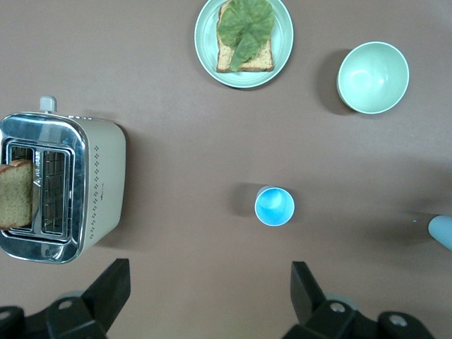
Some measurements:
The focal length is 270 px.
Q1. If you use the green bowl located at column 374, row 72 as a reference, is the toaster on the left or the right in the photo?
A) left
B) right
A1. A)

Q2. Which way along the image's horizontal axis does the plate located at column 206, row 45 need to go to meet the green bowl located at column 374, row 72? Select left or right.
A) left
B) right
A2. B)

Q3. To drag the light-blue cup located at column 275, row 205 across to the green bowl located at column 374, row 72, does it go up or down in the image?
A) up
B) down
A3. A)

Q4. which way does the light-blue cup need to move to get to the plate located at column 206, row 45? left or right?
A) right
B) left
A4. B)

